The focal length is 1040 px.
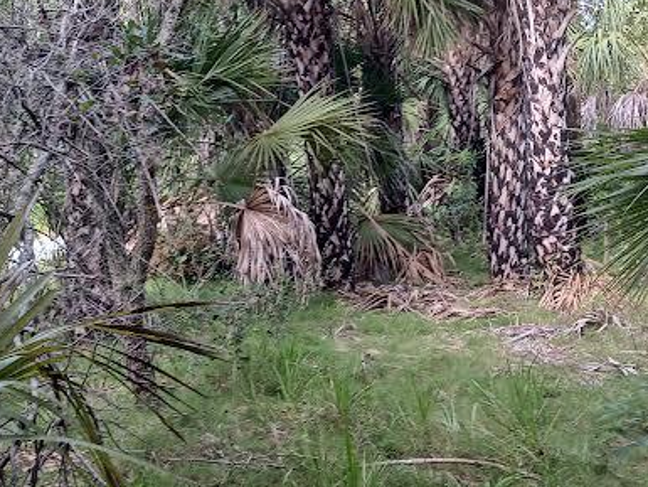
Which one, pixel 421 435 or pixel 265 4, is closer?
pixel 421 435

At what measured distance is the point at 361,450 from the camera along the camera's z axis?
495 cm

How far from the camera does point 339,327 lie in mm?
8353

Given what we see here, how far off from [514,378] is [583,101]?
1284 centimetres

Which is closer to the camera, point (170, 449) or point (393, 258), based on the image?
point (170, 449)

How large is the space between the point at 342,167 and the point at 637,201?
203 inches

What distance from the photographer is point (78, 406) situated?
2199mm

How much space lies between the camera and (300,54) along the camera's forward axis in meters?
9.93

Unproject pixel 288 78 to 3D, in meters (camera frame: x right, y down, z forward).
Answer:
(-0.30, -1.42, 8.85)

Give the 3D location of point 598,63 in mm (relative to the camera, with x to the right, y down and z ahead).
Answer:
(4477, -2945, 16965)

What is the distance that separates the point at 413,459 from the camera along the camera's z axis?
4807mm

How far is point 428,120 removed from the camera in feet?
54.8

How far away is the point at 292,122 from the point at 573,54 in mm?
9994

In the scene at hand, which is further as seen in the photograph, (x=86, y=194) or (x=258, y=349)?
(x=258, y=349)

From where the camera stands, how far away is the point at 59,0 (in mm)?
5008

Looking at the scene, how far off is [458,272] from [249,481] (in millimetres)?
6837

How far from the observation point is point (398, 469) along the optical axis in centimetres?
474

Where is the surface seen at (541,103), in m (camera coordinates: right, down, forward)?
(2.03, -1.31, 9.71)

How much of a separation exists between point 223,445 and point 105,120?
1673mm

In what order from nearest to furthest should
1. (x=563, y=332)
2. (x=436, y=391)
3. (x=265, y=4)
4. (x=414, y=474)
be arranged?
(x=414, y=474) → (x=436, y=391) → (x=563, y=332) → (x=265, y=4)

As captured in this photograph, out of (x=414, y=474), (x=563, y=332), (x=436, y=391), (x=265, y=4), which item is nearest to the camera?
(x=414, y=474)

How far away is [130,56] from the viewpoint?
16.6ft

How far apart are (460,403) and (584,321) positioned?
270 centimetres
